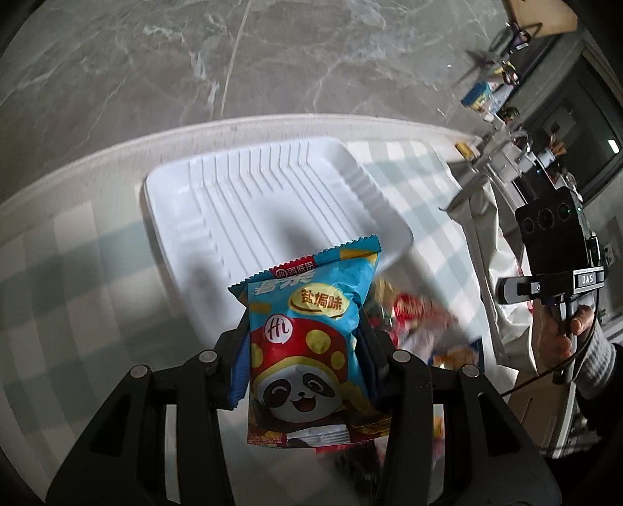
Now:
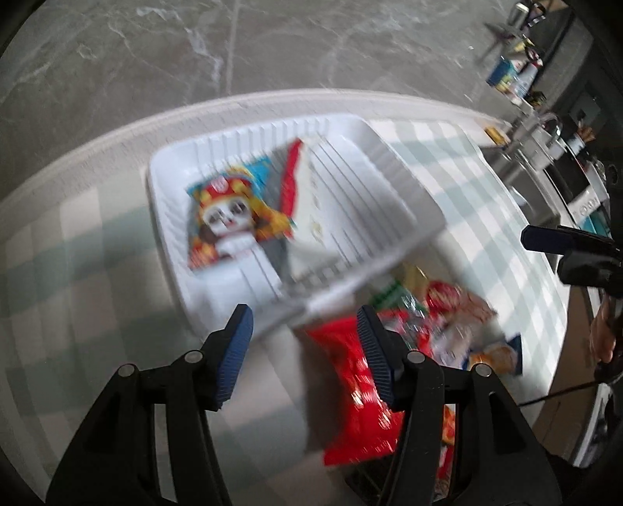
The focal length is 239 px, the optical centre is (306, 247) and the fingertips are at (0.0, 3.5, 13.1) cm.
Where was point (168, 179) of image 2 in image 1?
[163, 197]
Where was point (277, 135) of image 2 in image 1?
[262, 157]
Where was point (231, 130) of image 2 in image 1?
[222, 152]
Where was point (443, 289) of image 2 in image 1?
[409, 300]
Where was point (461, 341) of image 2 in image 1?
[426, 345]
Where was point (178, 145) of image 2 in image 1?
[173, 165]
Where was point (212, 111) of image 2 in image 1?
[205, 132]
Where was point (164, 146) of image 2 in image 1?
[159, 165]
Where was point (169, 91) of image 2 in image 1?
[166, 112]
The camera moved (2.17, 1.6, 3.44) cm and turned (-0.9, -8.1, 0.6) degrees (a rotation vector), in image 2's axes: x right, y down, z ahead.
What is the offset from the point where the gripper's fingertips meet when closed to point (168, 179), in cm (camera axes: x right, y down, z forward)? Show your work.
Same point in image 1: (163, 197)
Lens distortion: large, but it has little effect on this depth
Corrected for the turn = (163, 197) rotated by (0.9, 8.1, -0.6) degrees = (205, 198)
Shift in x = 205 - 168 = 37 px
Pixels from centre = 205 - 306 = -101 px
Depth = (focal length · move right - pixels from centre · move ahead) / shift = (239 · 2.17 - (-101) · 3.44) / 37 = (518.63 - (-347.44)) / 37 = 866.07 / 37 = 23.4 cm
Right of the camera ≈ -15.8 cm
Down from the camera ≈ -7.8 cm
From the fingertips = (right, down, depth) - fingertips = (-15.8, -7.8, 23.4) - (0.0, 3.5, 13.1) = (-15.8, -11.3, 10.3) cm
Between the fingers? no
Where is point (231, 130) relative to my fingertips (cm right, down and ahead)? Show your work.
Same point in image 1: (222, 152)
Lens distortion: large, but it has little effect on this depth
Corrected for the turn = (222, 152) rotated by (0.9, 8.1, -0.6) degrees = (257, 152)
Shift in x = 257 - 231 = 26 px
Pixels from centre = 257 - 306 = -49 px
Depth = (focal length · move right - pixels from centre · move ahead) / shift = (239 · 2.17 - (-49) · 3.44) / 26 = (518.63 - (-168.56)) / 26 = 687.19 / 26 = 26.4 cm
Right of the camera ≈ -9.4 cm
Down from the camera ≈ -14.6 cm
From the fingertips = (right, down, depth) - fingertips = (-9.4, -14.6, 26.4) - (0.0, 3.5, 13.1) = (-9.4, -18.1, 13.3) cm
Between the fingers? no
